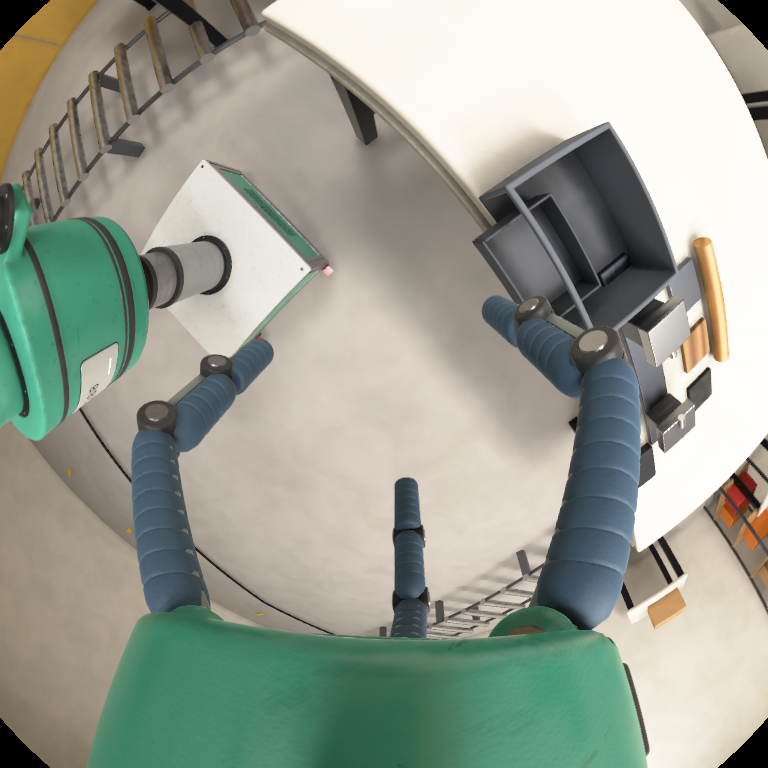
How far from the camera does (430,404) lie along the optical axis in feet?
4.546

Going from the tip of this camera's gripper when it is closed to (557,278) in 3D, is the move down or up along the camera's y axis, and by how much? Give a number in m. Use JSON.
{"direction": "up", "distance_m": 0.151}

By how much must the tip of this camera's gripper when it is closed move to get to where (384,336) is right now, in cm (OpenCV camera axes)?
(0.1, -19.9, 108.1)

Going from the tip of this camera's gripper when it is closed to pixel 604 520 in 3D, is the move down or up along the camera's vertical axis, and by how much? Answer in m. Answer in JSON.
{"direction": "down", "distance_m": 0.019}

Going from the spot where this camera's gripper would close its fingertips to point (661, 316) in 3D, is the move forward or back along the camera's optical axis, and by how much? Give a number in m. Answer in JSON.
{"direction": "forward", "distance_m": 0.123}

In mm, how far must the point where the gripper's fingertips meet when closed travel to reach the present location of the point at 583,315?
277

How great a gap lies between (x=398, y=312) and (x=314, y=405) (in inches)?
23.02

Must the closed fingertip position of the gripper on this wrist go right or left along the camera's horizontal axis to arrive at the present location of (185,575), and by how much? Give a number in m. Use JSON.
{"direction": "left", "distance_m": 0.044}

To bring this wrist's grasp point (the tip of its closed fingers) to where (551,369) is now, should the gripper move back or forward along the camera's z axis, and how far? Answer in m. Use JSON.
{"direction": "back", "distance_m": 0.089}

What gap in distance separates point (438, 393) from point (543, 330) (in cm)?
128.6

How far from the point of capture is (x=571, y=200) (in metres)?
0.319

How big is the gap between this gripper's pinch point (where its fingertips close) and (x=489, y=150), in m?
0.370

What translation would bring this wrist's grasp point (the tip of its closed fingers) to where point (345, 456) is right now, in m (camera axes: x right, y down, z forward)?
(-0.200, 0.371, 1.380)

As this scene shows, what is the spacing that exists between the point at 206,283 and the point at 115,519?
3.416m

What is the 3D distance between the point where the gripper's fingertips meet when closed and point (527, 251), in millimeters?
320

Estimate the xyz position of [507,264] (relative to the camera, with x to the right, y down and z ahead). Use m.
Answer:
(0.163, -0.158, 0.362)

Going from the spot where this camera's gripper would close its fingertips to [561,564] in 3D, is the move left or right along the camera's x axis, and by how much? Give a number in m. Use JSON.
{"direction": "right", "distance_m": 0.027}

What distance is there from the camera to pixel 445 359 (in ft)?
4.208

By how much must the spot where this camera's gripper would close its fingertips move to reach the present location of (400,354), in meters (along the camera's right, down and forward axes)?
(0.068, -0.128, 1.114)

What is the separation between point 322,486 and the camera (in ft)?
5.449
